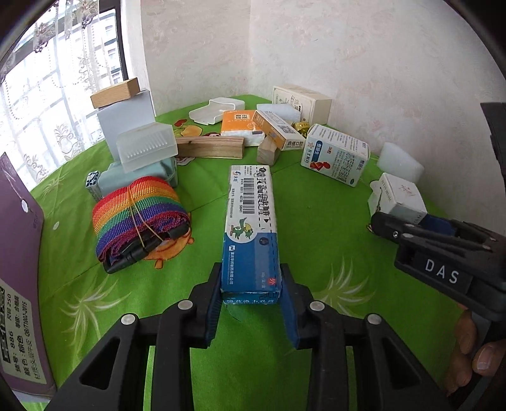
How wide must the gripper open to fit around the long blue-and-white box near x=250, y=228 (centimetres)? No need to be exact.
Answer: 3 centimetres
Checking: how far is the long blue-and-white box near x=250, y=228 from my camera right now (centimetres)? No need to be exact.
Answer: 12 centimetres
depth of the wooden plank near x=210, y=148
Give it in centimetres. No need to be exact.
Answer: 21 centimetres
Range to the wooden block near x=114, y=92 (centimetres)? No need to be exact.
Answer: 13 centimetres
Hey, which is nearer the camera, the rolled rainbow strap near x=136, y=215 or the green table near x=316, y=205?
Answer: The rolled rainbow strap
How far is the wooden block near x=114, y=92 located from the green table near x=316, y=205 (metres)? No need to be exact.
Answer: 0.24 metres
